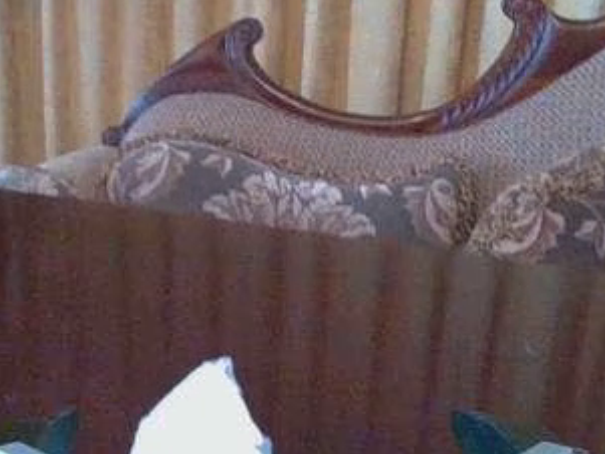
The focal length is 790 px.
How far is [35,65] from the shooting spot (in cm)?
246.3

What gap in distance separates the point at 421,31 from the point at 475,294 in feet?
5.947

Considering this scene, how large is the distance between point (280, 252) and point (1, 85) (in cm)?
228.7

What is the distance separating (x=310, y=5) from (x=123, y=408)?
2004 mm

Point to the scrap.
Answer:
(202,430)

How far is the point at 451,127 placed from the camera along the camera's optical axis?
1615 mm

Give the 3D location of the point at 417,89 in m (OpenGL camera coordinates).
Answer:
(0.304, 0.370, -2.163)

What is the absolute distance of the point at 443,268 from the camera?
43.7 cm

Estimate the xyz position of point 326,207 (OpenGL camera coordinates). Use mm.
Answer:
(43, 35, -1468)

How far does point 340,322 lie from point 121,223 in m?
0.187

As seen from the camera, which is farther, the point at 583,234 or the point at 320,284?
the point at 583,234

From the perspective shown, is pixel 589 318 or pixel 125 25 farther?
pixel 125 25

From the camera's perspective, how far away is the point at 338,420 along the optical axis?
278mm

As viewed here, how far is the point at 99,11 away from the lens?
2.374m

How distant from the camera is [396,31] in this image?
2.121m

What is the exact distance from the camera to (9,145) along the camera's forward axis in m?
2.533

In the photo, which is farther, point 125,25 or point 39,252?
point 125,25

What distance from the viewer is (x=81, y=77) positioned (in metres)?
2.437
